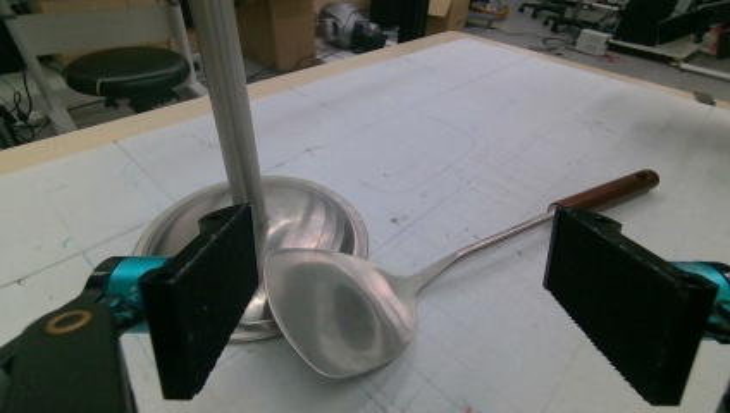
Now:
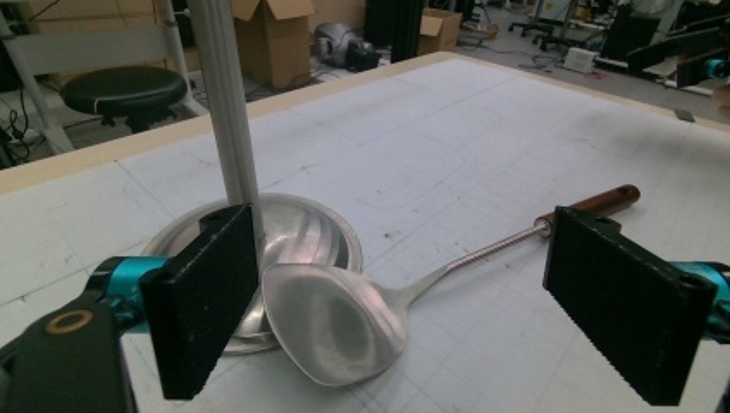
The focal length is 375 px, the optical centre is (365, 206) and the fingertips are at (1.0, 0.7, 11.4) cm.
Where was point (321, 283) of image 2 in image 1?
[325, 269]
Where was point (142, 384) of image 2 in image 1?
[140, 372]
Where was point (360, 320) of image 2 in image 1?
[367, 309]
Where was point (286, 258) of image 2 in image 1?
[290, 243]
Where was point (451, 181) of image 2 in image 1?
[461, 165]
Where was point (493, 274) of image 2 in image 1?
[504, 261]
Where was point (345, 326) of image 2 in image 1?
[350, 314]
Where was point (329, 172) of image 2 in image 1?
[334, 155]
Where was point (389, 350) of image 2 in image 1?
[397, 339]
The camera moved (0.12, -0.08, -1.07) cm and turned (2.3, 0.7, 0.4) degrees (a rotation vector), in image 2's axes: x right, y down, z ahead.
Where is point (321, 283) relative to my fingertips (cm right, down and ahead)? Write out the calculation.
Match in image 1: (325, 269)
Lens distortion: small
Without the rotation = (325, 269) rotated by (-2.3, -0.7, -0.4) degrees = (321, 285)
Parallax in y = 285 − 283 = 2 px, too small to triangulate
Estimated depth ≈ 19.8 cm
Right of the camera = (x − centre x) × depth / focal length = (321 − 365) × 19.8 / 375 = -2.3 cm
Down from the camera = (y − centre y) × depth / focal length = (283 − 206) × 19.8 / 375 = 4.1 cm
Offset = (right, down, depth) − fingertips = (-2.3, 4.1, 19.8) − (1.0, 0.7, 11.4) = (-3.3, 3.4, 8.4) cm
Between the fingers? no
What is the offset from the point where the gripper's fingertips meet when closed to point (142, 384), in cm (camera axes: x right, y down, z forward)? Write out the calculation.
Match in image 1: (140, 372)
Lens distortion: small
Without the rotation = (140, 372) rotated by (-2.3, -0.7, -0.4) degrees = (131, 393)
Parallax in x = 131 − 142 = -11 px
Pixels from centre = 131 − 365 = -234 px
Depth = (focal length × move right − pixels from centre × move ahead) / parallax = (375 × 0.12 − (-234) × (-1.07)) / (-11) = (45 − 250.38) / (-11) = -205.38 / (-11) = 18.7 cm
Right of the camera ≈ -11.3 cm
Down from the camera ≈ 8.9 cm
Offset = (right, down, depth) − fingertips = (-11.3, 8.9, 18.7) − (1.0, 0.7, 11.4) = (-12.3, 8.2, 7.3) cm
Between the fingers? no
